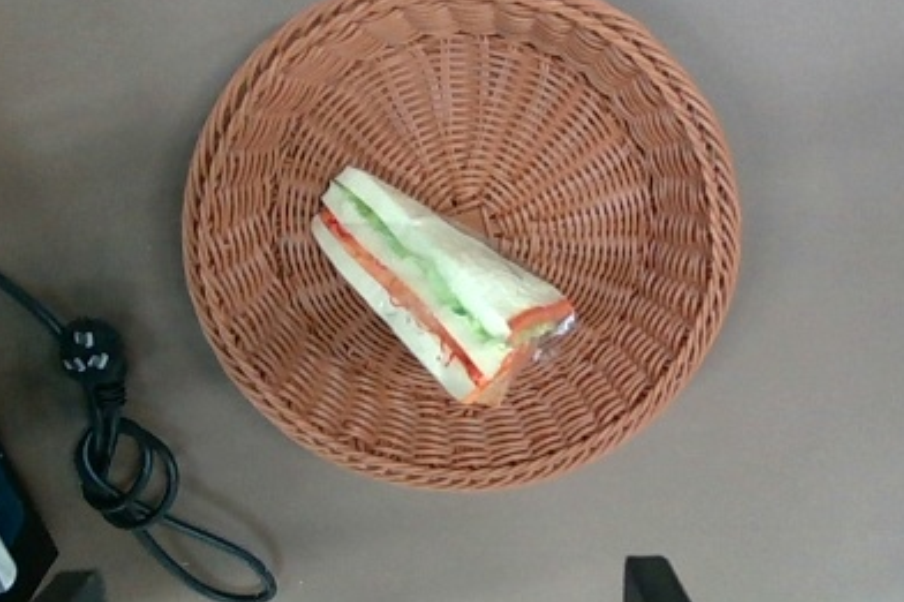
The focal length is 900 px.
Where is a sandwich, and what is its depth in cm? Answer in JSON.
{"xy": [476, 317], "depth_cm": 42.3}
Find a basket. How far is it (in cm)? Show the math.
Location: (496, 93)
Opposite edges: (185, 228), (739, 228)
Span in pixels = 739 − 185 = 554 px
Actual span ≈ 29.2 cm
Distance from the camera = focal length × actual span ÷ span in pixels = 900 × 29.2 ÷ 554 = 47.4 cm
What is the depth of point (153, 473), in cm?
57.3
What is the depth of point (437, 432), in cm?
53.7
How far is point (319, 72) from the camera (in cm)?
46.8
